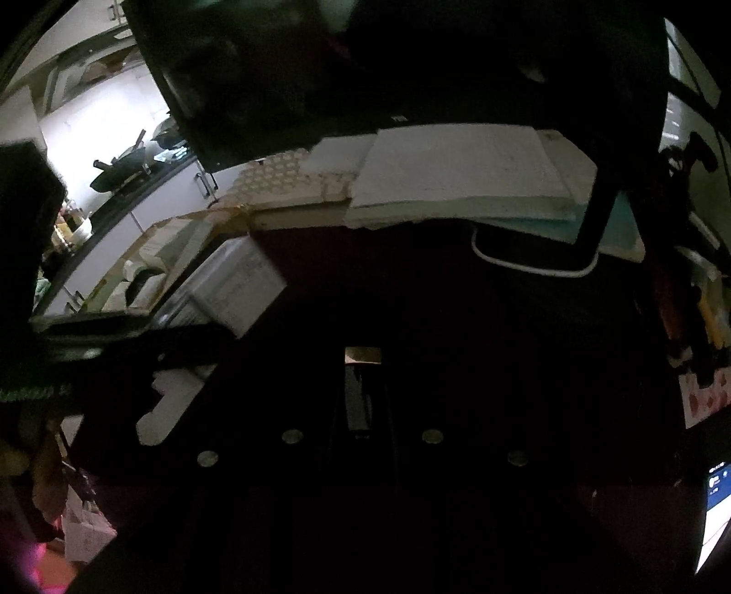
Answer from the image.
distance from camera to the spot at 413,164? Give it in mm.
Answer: approx. 231 mm
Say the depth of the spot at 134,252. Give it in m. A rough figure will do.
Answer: approx. 0.32 m
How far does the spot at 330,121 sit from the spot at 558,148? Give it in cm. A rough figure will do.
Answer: approx. 27 cm
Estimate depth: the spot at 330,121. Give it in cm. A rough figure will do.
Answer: approx. 30 cm
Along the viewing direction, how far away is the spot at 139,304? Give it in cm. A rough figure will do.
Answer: approx. 20 cm
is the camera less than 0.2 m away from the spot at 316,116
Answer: no
